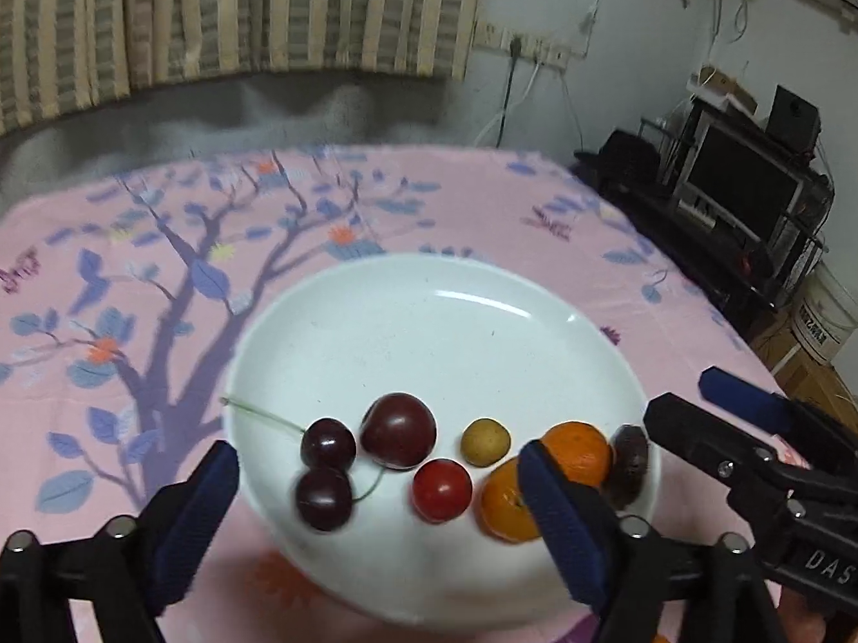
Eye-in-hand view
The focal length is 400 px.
Planning a pinch grasp: is the dark cherry seen at (399, 425) narrower than the 8 cm finger gap?
=> yes
